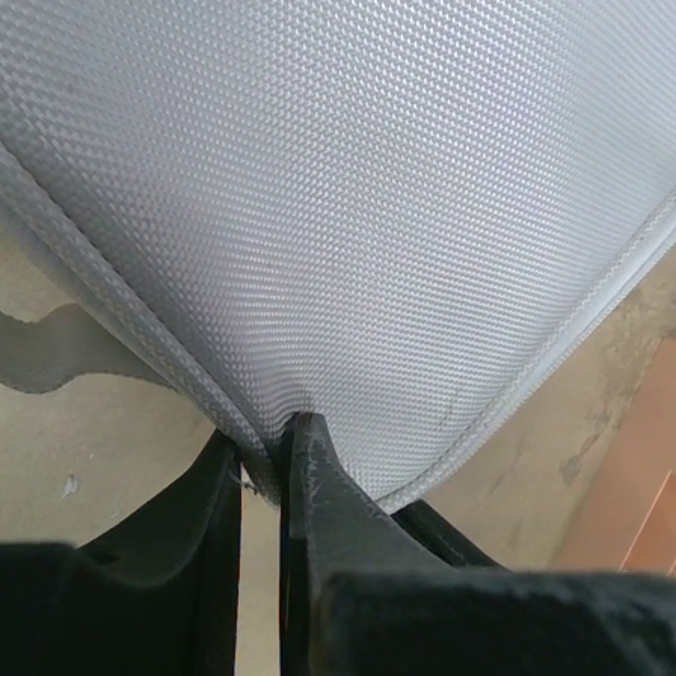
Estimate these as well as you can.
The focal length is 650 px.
(1) How far does the grey strap seen at (59, 347) sit to either side of the jaws? (Unit: centimeters)
Solution: 6.8 centimeters left or so.
(2) What is the distance between the camera and the grey strap seen at (59, 347)? (Unit: centimeters)
Solution: That's 19.4 centimeters.
